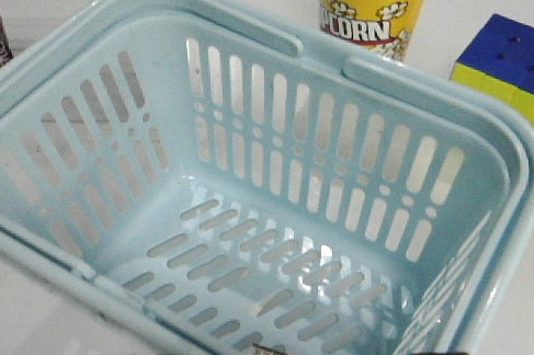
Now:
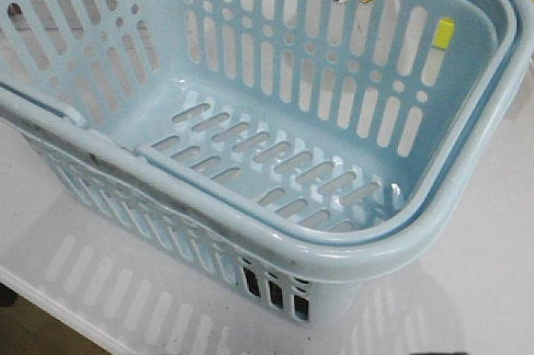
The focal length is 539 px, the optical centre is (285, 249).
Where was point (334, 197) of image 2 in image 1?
[343, 300]
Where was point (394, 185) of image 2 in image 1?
[403, 288]
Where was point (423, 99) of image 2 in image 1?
[432, 214]
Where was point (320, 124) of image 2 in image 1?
[328, 224]
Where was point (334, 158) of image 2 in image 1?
[343, 258]
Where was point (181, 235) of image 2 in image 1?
hidden
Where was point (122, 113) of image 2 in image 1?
[130, 212]
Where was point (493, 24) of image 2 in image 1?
[504, 160]
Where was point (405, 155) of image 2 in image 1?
[414, 260]
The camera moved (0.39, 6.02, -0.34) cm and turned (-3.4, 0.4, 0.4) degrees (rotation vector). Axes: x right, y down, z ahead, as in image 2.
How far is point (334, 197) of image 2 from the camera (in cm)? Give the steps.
In image 1: (343, 300)
Lens distortion: small
Corrected for the turn = (343, 300) rotated by (3.4, -0.4, -0.4) degrees = (339, 267)
Shift in y = 267 - 197 = 70 px
Pixels from centre = 267 - 249 = 18 px
Depth = (focal length × move down - pixels from centre × move ahead) / shift = (539 × 6.02 - 18 × (-0.34)) / 70 = (3244.78 - (-6.12)) / 70 = 3250.9 / 70 = 46.4 cm
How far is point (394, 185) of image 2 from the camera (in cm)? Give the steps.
In image 1: (403, 288)
Lens distortion: small
Corrected for the turn = (403, 288) rotated by (3.4, -0.4, -0.4) degrees = (399, 255)
Shift in y = 255 - 185 = 70 px
Pixels from centre = 255 - 249 = 6 px
Depth = (focal length × move down - pixels from centre × move ahead) / shift = (539 × 6.02 - 6 × (-0.34)) / 70 = (3244.78 - (-2.04)) / 70 = 3246.82 / 70 = 46.4 cm
